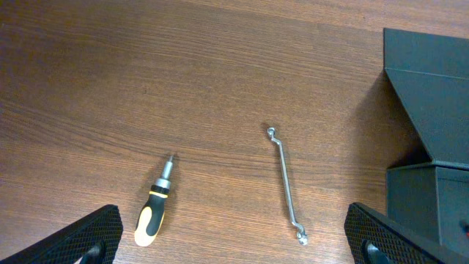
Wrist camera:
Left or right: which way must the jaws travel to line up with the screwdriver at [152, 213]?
left
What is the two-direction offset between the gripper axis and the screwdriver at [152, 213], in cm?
10.4 centimetres left; 15.1 centimetres down
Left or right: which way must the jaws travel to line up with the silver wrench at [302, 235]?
right
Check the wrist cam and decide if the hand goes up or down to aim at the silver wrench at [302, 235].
down
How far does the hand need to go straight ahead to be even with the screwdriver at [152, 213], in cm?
15.2 centimetres
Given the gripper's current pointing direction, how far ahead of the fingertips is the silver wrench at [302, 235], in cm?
15.1 centimetres
